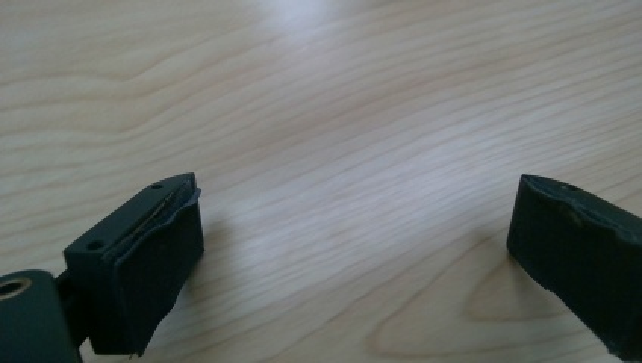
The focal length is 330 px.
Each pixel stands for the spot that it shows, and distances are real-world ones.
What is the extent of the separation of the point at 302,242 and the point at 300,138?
38mm

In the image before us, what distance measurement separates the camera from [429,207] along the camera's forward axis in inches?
4.24

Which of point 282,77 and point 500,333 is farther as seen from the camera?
point 282,77

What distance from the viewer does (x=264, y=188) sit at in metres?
0.111

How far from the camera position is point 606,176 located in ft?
0.365

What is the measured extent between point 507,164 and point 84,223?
0.144 m

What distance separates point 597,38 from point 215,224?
0.564ft

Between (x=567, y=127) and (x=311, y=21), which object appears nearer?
(x=567, y=127)

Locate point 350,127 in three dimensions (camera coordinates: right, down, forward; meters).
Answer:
(0.011, -0.020, 0.121)

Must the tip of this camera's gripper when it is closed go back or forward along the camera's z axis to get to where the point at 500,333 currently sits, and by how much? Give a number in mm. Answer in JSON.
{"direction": "back", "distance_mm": 21}

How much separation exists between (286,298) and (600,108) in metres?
0.134

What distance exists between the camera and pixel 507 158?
0.376ft

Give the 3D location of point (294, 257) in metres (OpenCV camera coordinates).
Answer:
(-0.008, 0.023, 0.101)

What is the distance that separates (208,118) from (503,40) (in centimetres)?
12.6

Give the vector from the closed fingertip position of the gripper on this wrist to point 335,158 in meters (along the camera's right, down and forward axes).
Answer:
(-0.005, -0.016, 0.002)

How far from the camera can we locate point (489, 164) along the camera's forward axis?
11.4cm

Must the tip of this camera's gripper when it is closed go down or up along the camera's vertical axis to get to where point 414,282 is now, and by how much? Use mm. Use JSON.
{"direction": "down", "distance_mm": 23}

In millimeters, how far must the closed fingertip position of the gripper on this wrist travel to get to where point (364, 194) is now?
7

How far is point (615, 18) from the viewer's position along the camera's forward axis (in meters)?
0.143

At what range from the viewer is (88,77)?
0.436 ft

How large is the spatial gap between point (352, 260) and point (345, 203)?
0.019 meters

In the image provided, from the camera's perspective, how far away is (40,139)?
0.120 meters

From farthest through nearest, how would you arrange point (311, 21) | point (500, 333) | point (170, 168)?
point (311, 21)
point (170, 168)
point (500, 333)

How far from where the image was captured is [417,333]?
9.2 cm

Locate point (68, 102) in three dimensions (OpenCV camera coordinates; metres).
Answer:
(-0.099, -0.031, 0.127)

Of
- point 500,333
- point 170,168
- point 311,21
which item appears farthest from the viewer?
point 311,21

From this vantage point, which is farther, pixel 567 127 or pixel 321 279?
pixel 567 127
